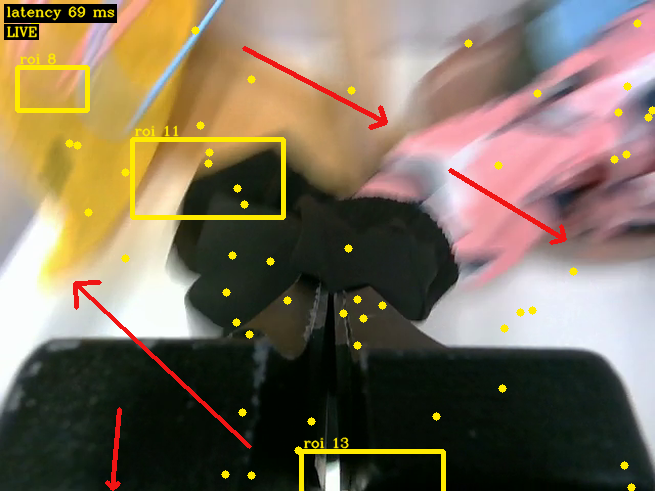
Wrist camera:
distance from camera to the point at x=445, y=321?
48 cm
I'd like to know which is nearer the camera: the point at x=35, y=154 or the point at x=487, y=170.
The point at x=487, y=170
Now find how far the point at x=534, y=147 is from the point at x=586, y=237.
12 cm
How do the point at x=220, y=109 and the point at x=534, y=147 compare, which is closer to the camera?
The point at x=534, y=147
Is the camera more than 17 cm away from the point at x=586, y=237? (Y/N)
Y
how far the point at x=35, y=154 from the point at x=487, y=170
48 cm
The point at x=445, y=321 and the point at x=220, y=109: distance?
52 cm
